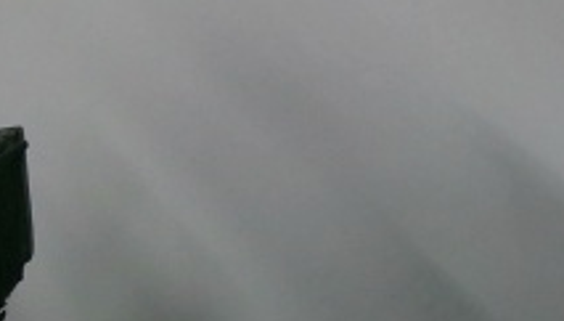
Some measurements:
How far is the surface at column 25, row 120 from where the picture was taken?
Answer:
about 13.9 cm
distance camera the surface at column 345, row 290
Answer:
about 12.3 cm
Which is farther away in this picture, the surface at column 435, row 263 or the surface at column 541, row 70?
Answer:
the surface at column 541, row 70
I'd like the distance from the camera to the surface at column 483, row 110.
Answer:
about 14.2 cm
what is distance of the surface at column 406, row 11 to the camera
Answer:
about 15.6 cm
